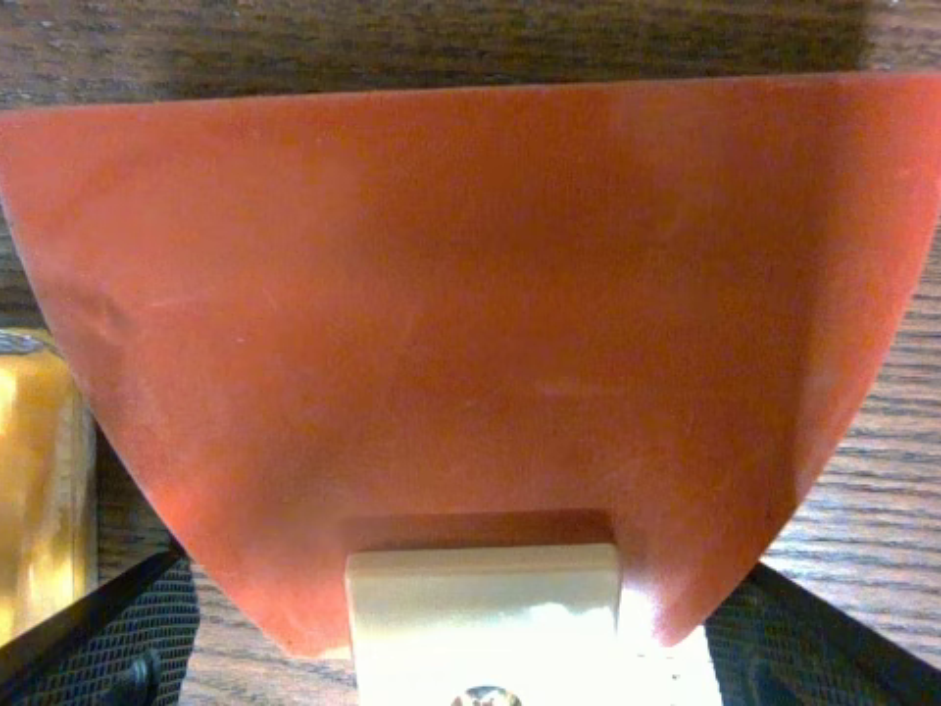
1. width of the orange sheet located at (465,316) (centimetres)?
Roughly 5.2 centimetres
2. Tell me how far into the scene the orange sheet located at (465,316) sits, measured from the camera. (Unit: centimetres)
Roughly 7.0 centimetres
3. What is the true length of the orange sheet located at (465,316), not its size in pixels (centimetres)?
Roughly 9.1 centimetres
